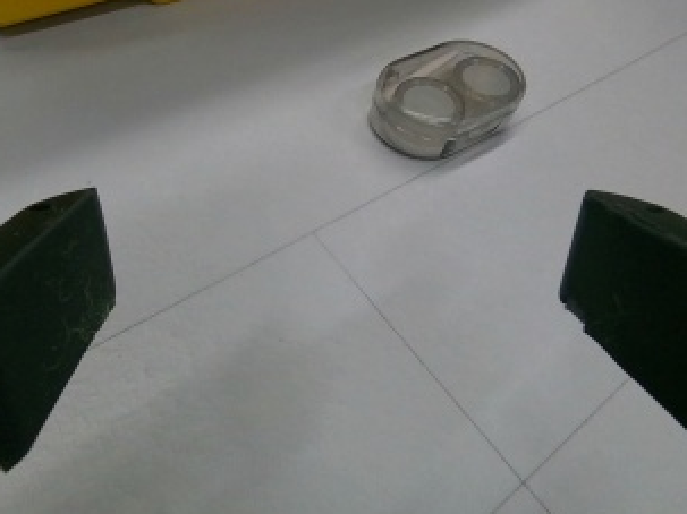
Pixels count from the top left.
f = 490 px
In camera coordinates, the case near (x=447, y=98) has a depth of 18.5 centimetres.
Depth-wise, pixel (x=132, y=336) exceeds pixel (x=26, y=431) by 6.8 centimetres.
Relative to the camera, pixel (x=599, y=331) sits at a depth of 8.8 centimetres.
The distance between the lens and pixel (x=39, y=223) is 7.3 centimetres.
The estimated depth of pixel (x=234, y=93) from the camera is 19.2 centimetres.
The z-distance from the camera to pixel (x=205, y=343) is 13.5 centimetres.
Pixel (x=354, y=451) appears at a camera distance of 12.7 centimetres.
